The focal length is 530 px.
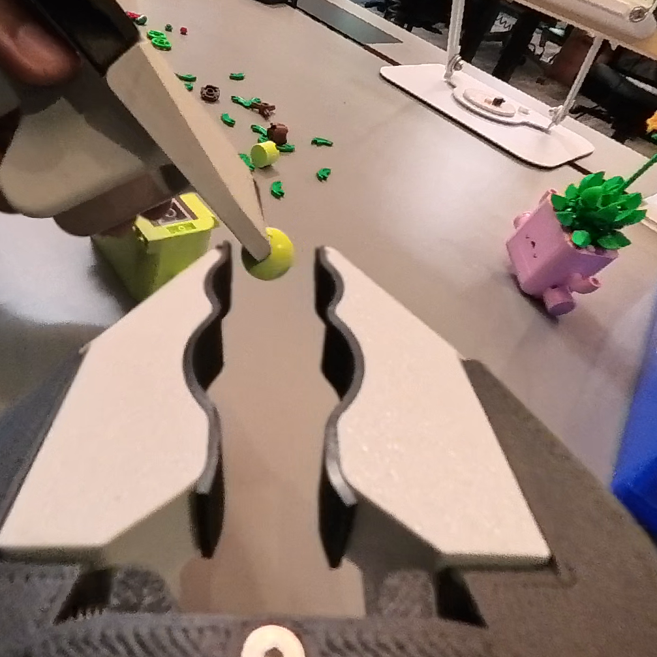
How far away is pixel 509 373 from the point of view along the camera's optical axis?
0.955 feet

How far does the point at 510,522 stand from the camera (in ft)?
0.23

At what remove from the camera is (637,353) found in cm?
34.5

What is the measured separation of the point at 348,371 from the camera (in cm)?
10.2

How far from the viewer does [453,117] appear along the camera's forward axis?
554mm

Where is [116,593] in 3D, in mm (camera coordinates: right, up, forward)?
(-24, -29, 58)

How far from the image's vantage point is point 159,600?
5.8 centimetres

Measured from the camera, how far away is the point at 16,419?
0.252 feet

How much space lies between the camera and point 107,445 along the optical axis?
7.5 cm

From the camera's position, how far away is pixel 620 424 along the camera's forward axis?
11.47 inches
